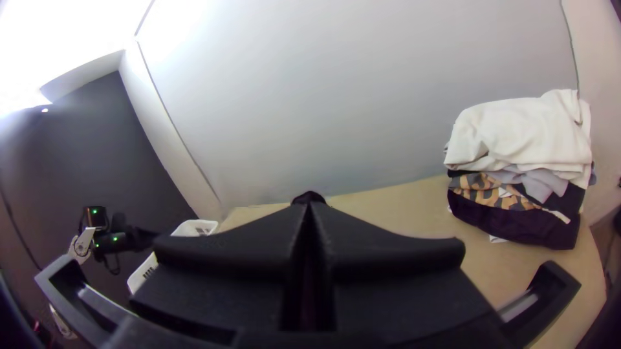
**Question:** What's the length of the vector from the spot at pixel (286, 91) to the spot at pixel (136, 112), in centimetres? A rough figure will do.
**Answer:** 149 cm

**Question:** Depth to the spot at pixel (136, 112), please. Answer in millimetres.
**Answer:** 1391 mm

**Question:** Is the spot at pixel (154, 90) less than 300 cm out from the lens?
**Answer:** yep

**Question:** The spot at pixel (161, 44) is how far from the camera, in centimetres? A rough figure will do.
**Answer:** 92 cm

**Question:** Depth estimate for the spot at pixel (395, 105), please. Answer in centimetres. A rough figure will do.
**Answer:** 63 cm

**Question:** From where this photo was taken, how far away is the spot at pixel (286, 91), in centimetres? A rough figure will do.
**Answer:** 76 cm

